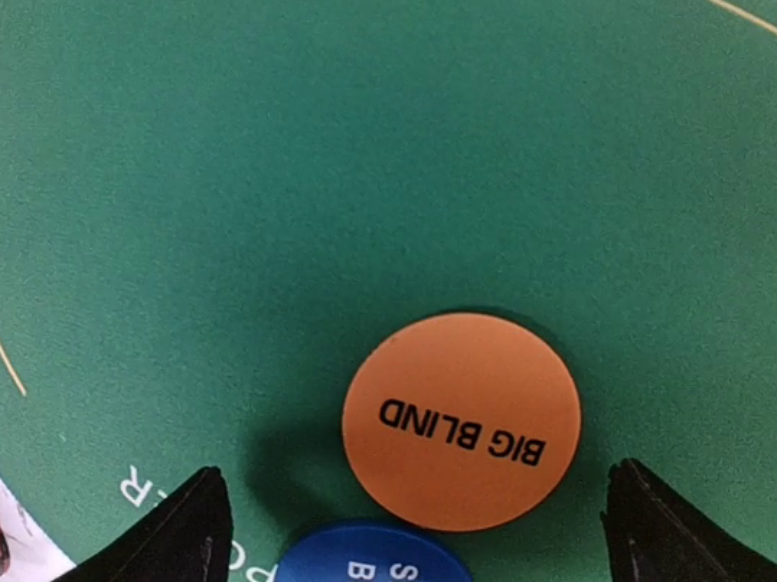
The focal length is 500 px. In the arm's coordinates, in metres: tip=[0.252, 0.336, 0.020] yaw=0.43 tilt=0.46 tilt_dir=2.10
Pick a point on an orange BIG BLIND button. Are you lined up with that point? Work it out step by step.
Orange BIG BLIND button: at (463, 405)
Spot straight below the gripper: (421, 493)
Offset right in the image ≈ 0.008 m
Offset up in the image ≈ 0.020 m
Image right, in the arm's axes = (cos(yaw), sin(yaw)) = (cos(0.43), sin(0.43)) = (0.909, 0.417)
Image up, in the arm's axes = (-sin(yaw), cos(yaw)) = (-0.417, 0.909)
Move = offset right × image right + offset up × image up = 0.008 × (0.909, 0.417) + 0.020 × (-0.417, 0.909) = (-0.001, 0.022) m
Goal = tip + move = (0.252, 0.336) + (-0.001, 0.022) = (0.251, 0.358) m
Length of the move = √((-0.001)² + 0.022²) = 0.022 m
Lined up (within 0.02 m)? 0.022 ≥ 0.02, so no
